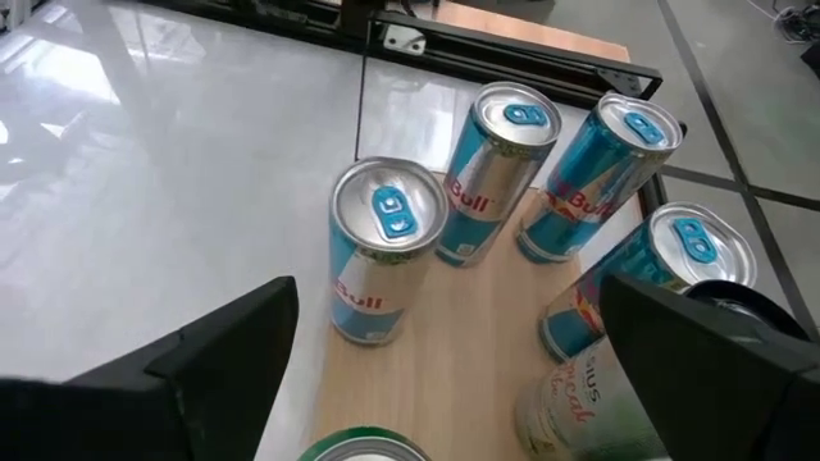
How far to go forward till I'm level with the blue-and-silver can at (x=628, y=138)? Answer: ~14.5 cm
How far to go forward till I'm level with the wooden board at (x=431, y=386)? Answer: ~12.4 cm
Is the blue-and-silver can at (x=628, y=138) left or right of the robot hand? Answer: right
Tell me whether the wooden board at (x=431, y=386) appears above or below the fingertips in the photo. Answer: below
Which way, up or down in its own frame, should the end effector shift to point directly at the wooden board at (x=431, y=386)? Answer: down
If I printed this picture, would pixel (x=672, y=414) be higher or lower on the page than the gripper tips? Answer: lower
